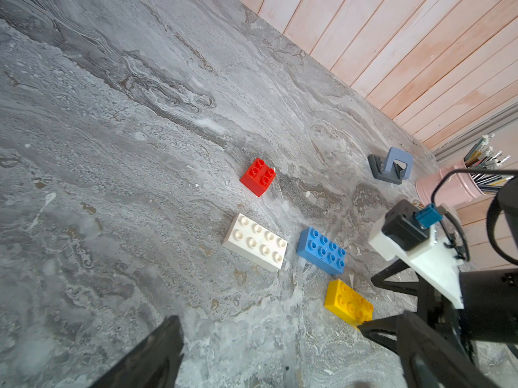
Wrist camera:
In a straight line, how far is the long blue brick at pixel 318,249 from the fingertips, in mm? Reply in plain English.
My estimate: 181 millimeters.
Tell me the sideways distance I'd have to cover to line up with the white lego brick at pixel 249,239. Use mm. Reply in plain English.
It comes to 41 millimeters left.
How far in the gripper's pointing direction does the white lego brick at pixel 249,239 lie beyond the fingertips, in mm? Reply in plain English.
About 118 millimeters, forward only.
